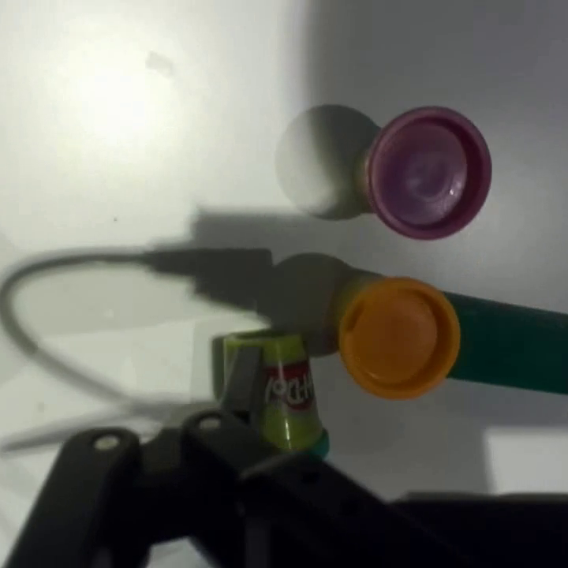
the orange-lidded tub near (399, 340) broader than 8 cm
No.
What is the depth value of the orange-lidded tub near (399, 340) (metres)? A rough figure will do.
Approximately 0.24 m.
